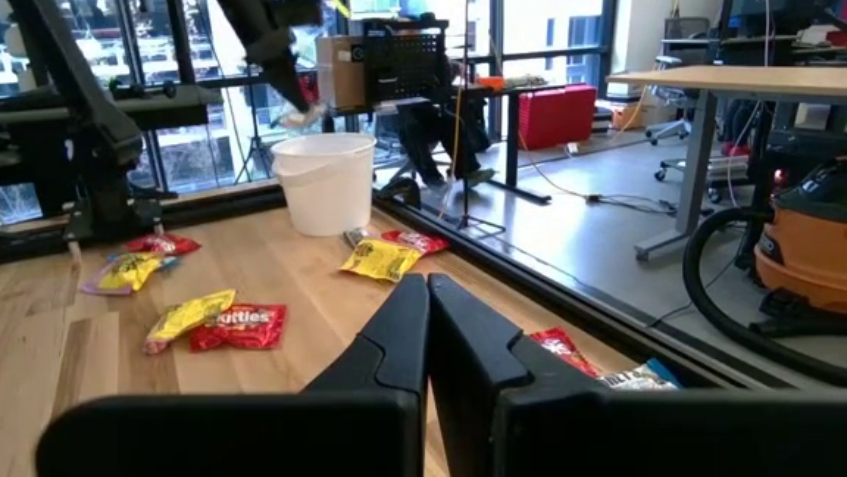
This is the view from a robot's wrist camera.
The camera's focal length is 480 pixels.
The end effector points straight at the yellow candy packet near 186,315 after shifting eight inches to the left and eight inches down.
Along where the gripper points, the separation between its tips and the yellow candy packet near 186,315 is eleven inches.
